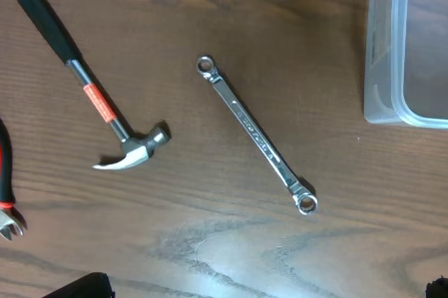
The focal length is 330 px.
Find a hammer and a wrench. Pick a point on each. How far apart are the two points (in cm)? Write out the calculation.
Hammer: pixel (139, 148), depth ≈ 27.5 cm
Wrench: pixel (304, 198), depth ≈ 29.2 cm
Difference across the image ≈ 14.9 cm
Depth difference = 29.2 - 27.5 = 1.7 cm
Total distance = sqrt(difference across the image^2 + depth difference^2) = sqrt(14.9^2 + 1.7^2) = 15.0 cm
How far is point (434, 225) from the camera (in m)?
0.300
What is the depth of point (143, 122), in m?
0.285
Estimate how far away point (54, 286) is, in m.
0.290
